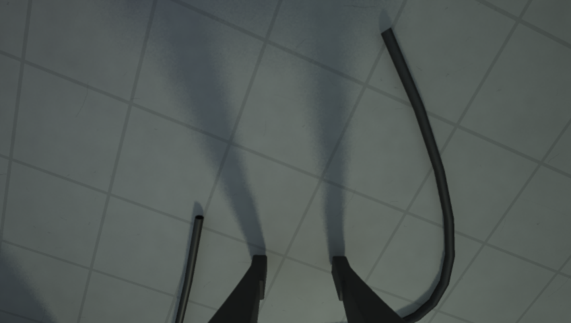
**Question:** Give an estimate of the distance between the surface at [437, 258] and the surface at [560, 240]. Use meters. Roughly is fine. Leave out the unit.
**Answer:** 0.08

**Question:** Please compute the straight-line distance between the surface at [549, 150] and the surface at [225, 294]. Use meters. Roughly is fine. Leave out the unit.
**Answer:** 0.21

**Question:** Work out how far the surface at [539, 97] is from the camera's viewpoint. Use meters. Roughly is fine. Leave out the unit.
**Answer:** 0.12

**Question:** So how far away from us is the surface at [560, 240] in this picture? Use meters. Roughly is fine. Leave out the unit.
**Answer:** 0.14

**Question:** Give me the direct distance from the surface at [5, 27] to the surface at [142, 245]. Use meters. Roughly is fine. Leave out the unit.
**Answer:** 0.13

**Question:** depth of the surface at [225, 294]
Use meters. Roughly is fine. Leave out the unit.
**Answer:** 0.15

**Question:** How far off is the surface at [437, 258] from whoever took this picture? Use meters. Roughly is fine. Leave out the unit.
**Answer:** 0.15

